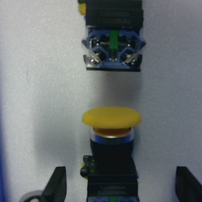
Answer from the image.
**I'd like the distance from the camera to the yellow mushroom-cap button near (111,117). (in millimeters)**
Looks like 127 millimeters.

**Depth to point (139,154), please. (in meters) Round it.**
Point (139,154) sits about 0.15 meters away.

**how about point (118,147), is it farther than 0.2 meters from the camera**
No

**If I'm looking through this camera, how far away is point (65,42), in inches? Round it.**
6 inches or so.

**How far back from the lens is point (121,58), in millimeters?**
Maybe 116 millimeters.

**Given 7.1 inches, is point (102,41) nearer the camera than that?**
Yes

